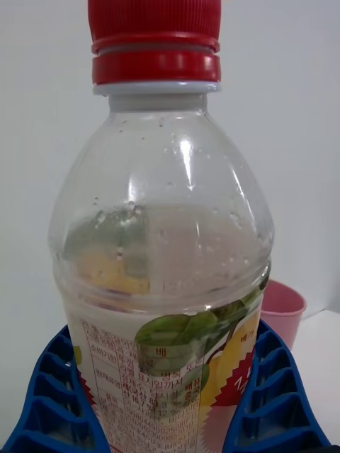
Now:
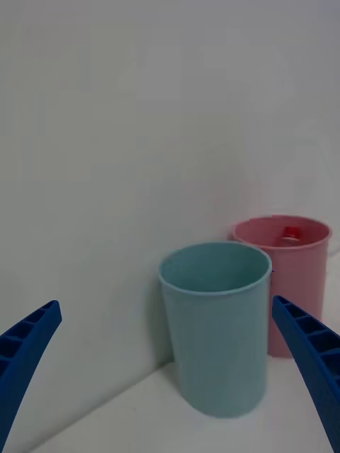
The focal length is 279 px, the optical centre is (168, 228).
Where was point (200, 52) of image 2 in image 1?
[221, 113]
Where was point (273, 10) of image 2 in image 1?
[288, 95]
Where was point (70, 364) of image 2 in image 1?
[20, 389]
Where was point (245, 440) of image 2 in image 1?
out of view
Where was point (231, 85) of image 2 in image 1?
[241, 147]
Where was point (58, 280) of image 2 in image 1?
[34, 296]
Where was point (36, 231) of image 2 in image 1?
[27, 241]
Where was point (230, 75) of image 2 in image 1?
[242, 138]
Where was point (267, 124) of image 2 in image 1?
[264, 188]
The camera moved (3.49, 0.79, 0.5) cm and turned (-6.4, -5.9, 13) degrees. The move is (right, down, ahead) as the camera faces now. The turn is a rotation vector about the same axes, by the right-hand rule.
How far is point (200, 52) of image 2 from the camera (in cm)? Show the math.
Match in image 1: (221, 113)
Lens distortion: small
Without the rotation = (221, 113) rotated by (6.4, 5.9, -13) degrees = (222, 59)
Parallax in x = 222 - 200 = 22 px
Pixels from centre = 222 - 168 = 54 px
Depth = (focal length · move right - pixels from centre · move ahead) / parallax = (279 · 3.49 - 54 · 0.5) / 22 = (973.71 - 27) / 22 = 946.71 / 22 = 43.0 cm
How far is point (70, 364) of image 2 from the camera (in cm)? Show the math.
Match in image 1: (20, 389)
Lens distortion: small
Without the rotation = (20, 389) rotated by (6.4, 5.9, -13) degrees = (94, 367)
Parallax in x = 94 - 70 = 24 px
Pixels from centre = 94 - 168 = -74 px
Depth = (focal length · move right - pixels from centre · move ahead) / parallax = (279 · 3.49 - (-74) · 0.5) / 24 = (973.71 - (-37)) / 24 = 1010.71 / 24 = 42.1 cm
